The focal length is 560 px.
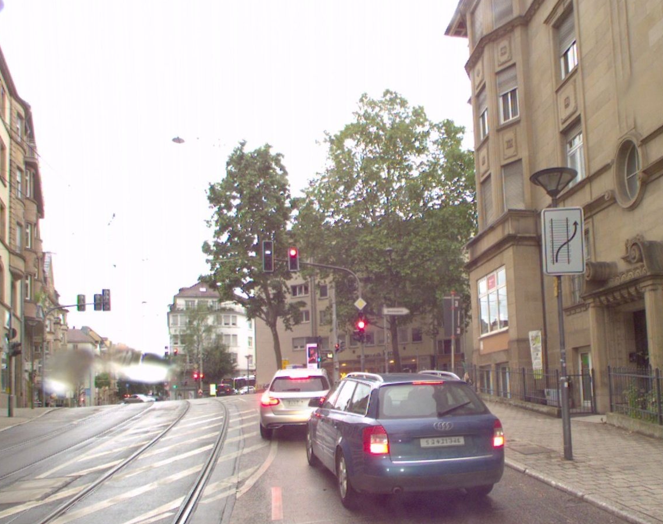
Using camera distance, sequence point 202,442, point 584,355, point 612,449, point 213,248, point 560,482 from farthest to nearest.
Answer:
point 213,248 > point 584,355 > point 202,442 > point 612,449 > point 560,482

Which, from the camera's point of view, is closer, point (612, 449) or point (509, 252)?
point (612, 449)

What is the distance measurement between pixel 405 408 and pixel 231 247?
48721mm

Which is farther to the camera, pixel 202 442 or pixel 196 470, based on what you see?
pixel 202 442

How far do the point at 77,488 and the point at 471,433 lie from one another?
531 cm

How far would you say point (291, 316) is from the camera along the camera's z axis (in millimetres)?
53932

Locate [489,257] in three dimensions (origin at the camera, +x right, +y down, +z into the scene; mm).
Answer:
(5698, -85, 19835)

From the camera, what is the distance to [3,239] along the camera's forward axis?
3323 centimetres

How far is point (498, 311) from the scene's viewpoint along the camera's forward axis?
62.7ft

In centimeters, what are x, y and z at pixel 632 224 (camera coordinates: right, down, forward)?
(741, -88, 1355)

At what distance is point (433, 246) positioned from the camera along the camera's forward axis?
41899 millimetres

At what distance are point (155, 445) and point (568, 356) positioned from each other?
11665 mm

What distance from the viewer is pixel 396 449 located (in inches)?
208

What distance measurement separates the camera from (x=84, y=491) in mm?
7147

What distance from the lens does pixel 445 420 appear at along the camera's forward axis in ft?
17.7

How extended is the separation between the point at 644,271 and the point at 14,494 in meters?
12.8

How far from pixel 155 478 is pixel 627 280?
10.7m

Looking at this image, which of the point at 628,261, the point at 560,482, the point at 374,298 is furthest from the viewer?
the point at 374,298

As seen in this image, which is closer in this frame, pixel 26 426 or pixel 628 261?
pixel 628 261

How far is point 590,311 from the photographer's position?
14.0m

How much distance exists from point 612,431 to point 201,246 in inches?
2012

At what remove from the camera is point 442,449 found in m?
5.30

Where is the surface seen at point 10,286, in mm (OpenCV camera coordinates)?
(-19026, 1714, 35749)
